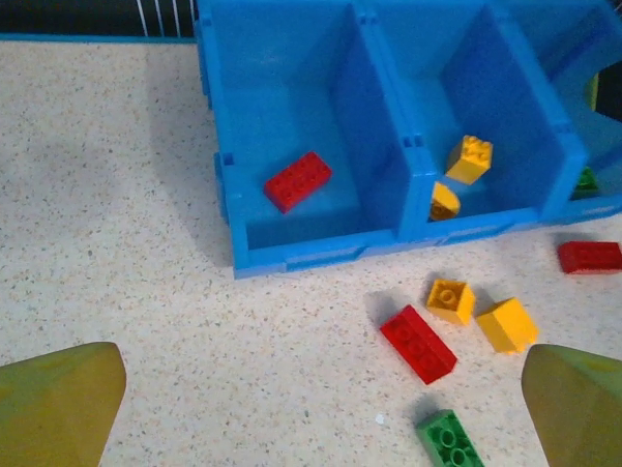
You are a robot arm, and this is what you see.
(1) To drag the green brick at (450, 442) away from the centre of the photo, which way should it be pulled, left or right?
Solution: right
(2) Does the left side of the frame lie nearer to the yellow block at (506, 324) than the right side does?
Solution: no
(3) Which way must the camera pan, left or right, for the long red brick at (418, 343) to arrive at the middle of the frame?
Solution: right
